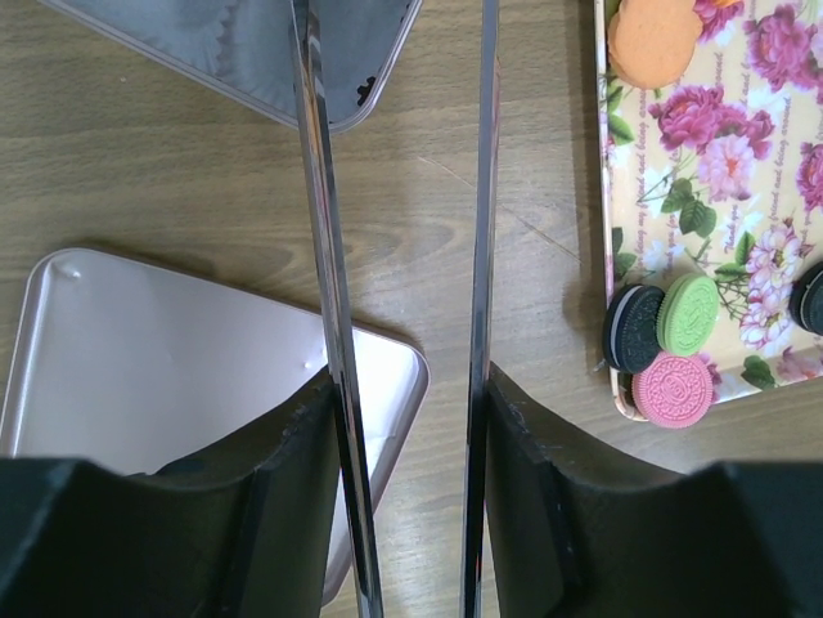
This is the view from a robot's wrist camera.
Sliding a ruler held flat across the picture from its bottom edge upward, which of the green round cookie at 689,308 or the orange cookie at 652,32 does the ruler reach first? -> the green round cookie
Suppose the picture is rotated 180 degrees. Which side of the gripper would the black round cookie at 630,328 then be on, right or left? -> left
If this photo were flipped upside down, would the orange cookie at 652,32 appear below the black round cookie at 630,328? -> yes
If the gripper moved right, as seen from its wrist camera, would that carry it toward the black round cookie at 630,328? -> yes
